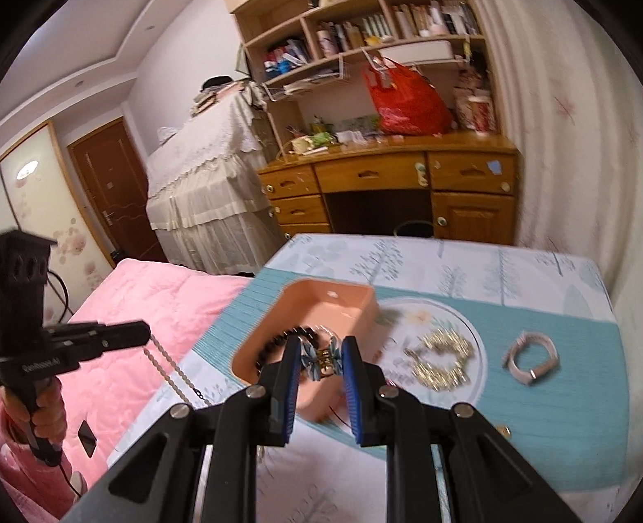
- Is it the point at (131, 158) or the point at (408, 195) that's farther from the camera? Answer in a sentence.
- Out of the point at (131, 158) and the point at (408, 195), the one further from the camera is the point at (131, 158).
- The point at (200, 98) farther than the point at (362, 391) by in inches? Round it. Answer in a sentence.
- Seen from the camera, the point at (200, 98) lies further off than the point at (362, 391) by about 48 inches.
- Checking: how far is the point at (306, 315) from my camera right now in inches? Round it. Answer in a sentence.
- The point at (306, 315) has a depth from the camera of 15 inches.
- Depth to the point at (384, 173), please. Answer in inches. Round it. Answer in a sentence.
- The point at (384, 173) is at a depth of 37 inches.
- Say how far the point at (131, 158) is from the point at (408, 195). Answer in inches. Round it. Answer in a sentence.
- The Euclidean distance from the point at (131, 158) to the point at (408, 195) measures 135 inches.
- The point at (310, 178) — depth in inches? Round it. Answer in a sentence.
- The point at (310, 178) is at a depth of 44 inches.
